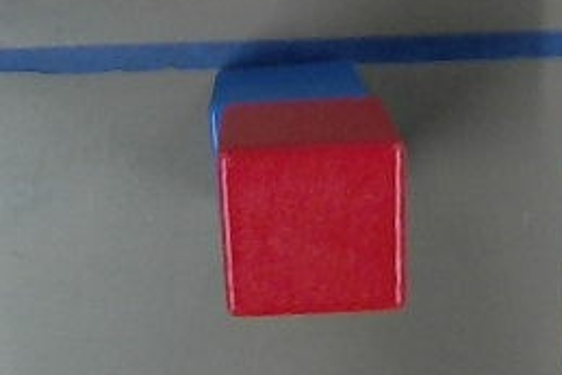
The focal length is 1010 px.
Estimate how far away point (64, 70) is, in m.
0.355
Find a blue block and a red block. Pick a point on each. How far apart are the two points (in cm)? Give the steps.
Blue block: pixel (322, 81), depth ≈ 32.7 cm
Red block: pixel (313, 170), depth ≈ 26.3 cm
Difference across the image ≈ 2.9 cm
Depth difference = 32.7 - 26.3 = 6.4 cm
Total distance = √(difference across the image² + depth difference²) = √(2.9² + 6.4²) = 7.0 cm
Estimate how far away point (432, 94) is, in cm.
35.7
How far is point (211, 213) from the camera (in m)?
0.371
